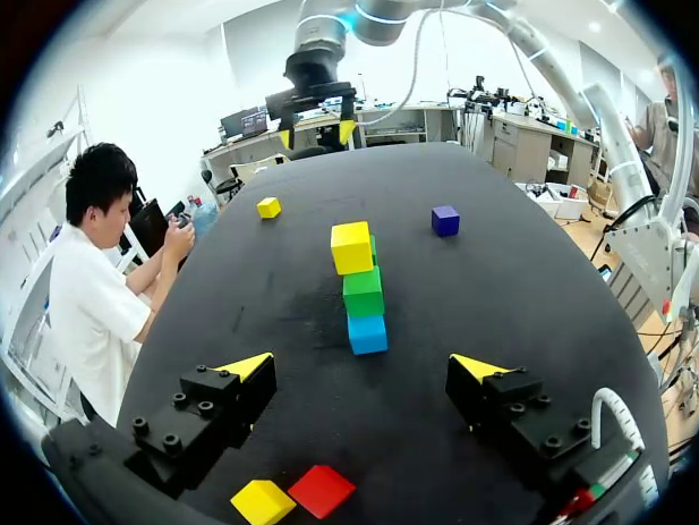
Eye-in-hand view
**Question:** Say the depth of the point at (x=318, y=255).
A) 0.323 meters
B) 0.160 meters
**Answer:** A

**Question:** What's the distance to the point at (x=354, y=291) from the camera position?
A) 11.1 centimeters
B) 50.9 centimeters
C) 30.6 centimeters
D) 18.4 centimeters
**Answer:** D

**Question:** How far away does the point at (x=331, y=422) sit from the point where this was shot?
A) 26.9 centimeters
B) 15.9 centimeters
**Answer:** B

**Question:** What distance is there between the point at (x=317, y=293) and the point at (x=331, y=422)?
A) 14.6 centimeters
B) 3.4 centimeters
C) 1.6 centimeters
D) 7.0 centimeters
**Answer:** A

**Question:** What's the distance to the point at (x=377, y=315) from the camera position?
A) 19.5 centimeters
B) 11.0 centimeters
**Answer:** A

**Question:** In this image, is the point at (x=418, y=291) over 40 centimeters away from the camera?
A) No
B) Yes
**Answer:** A

